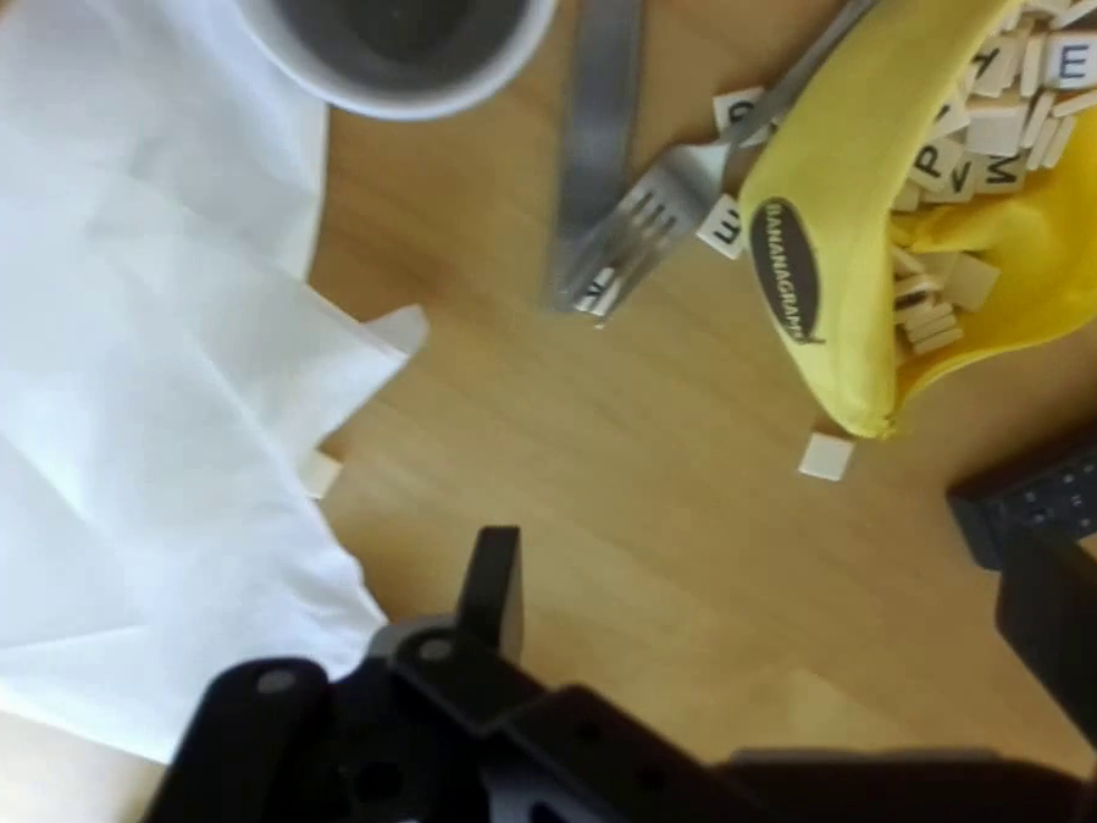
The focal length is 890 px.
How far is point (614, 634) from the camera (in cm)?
40.7
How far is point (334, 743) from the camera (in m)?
0.11
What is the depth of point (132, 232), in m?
0.30
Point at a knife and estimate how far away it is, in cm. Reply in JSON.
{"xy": [607, 65], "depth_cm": 30.9}
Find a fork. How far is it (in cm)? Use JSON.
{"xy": [660, 211], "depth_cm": 33.1}
